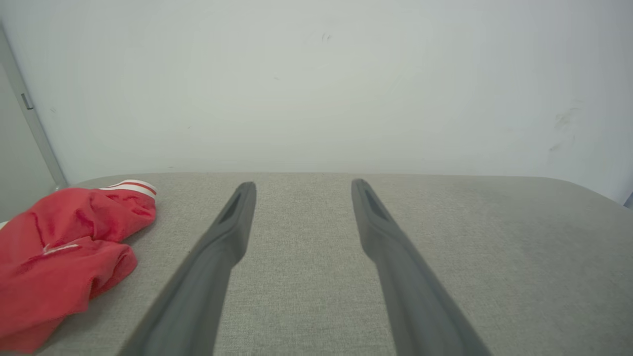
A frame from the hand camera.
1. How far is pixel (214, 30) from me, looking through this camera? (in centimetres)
Roughly 49.8 centimeters
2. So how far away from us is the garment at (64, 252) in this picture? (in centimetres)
Roughly 19.2 centimeters
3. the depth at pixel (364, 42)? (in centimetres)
Roughly 53.6 centimeters
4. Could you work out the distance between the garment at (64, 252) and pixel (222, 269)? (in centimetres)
Roughly 22.0 centimeters
